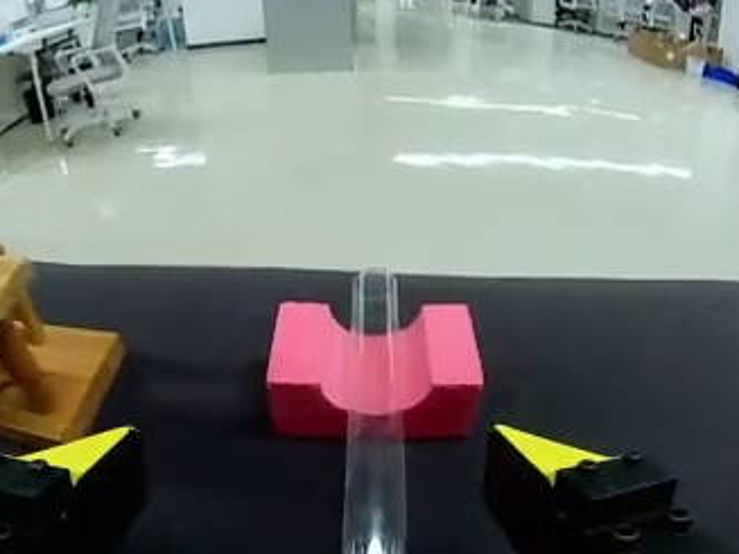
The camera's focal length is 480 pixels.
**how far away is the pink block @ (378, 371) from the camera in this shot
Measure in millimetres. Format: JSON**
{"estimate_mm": 187}

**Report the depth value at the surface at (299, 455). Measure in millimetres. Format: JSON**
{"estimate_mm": 181}

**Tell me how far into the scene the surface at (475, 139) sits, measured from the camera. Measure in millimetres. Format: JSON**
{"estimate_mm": 2488}

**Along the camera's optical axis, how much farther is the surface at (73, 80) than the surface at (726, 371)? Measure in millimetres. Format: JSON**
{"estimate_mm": 2208}

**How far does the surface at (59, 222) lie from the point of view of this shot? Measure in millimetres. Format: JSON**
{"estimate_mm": 1802}

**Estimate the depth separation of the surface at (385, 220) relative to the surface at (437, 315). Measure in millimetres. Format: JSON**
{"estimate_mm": 1637}

